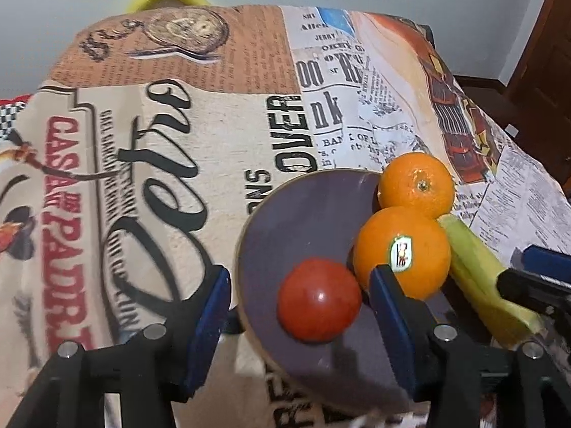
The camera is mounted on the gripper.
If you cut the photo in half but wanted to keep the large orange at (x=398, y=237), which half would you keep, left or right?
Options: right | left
right
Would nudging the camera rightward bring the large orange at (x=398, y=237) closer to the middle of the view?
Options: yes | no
yes
